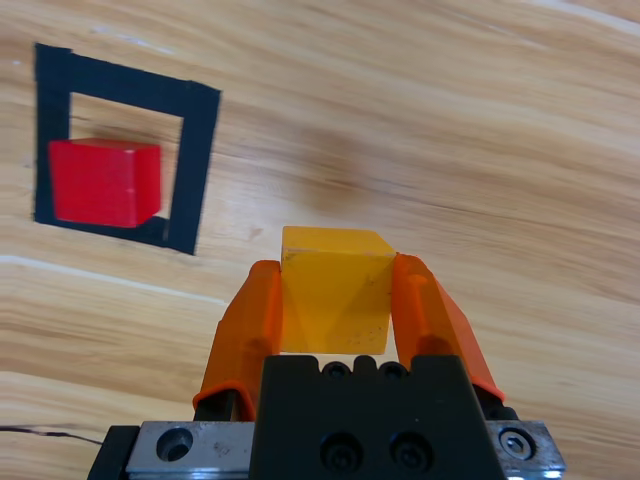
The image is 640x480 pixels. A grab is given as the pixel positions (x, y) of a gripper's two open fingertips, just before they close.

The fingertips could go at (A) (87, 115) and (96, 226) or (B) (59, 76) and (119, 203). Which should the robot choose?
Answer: A

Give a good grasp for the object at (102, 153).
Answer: [[49, 172], [190, 180]]

